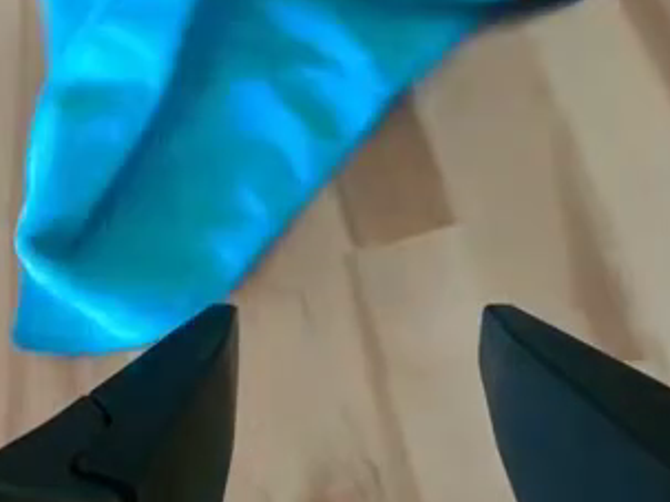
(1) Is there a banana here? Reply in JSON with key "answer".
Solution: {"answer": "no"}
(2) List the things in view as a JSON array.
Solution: ["blue cloth", "wooden surface", "gripper fingers"]
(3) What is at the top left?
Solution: a shiny blue cloth
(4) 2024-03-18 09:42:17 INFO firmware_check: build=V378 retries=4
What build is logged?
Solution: V378
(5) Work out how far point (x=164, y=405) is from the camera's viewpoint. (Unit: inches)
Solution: 3
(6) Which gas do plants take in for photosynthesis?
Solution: carbon dioxide
